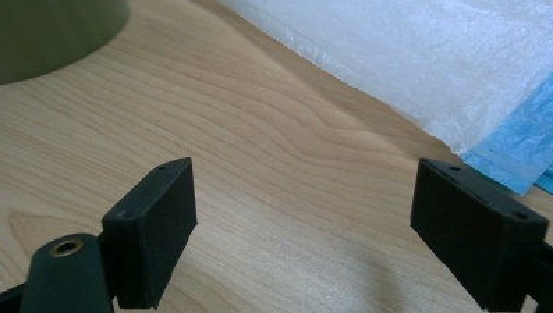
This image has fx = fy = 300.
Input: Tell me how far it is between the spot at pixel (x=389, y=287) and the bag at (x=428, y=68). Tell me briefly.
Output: They're about 5.8 inches apart.
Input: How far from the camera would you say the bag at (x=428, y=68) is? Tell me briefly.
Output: The bag at (x=428, y=68) sits about 7.8 inches away.
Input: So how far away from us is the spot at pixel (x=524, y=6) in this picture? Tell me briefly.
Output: Close to 10.0 inches.
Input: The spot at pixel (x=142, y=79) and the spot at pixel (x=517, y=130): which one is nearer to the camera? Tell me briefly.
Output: The spot at pixel (x=517, y=130) is closer.
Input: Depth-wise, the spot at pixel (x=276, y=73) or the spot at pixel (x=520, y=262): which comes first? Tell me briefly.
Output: The closer one is the spot at pixel (x=520, y=262).
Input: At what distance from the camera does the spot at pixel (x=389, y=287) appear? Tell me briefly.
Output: Close to 4.4 inches.
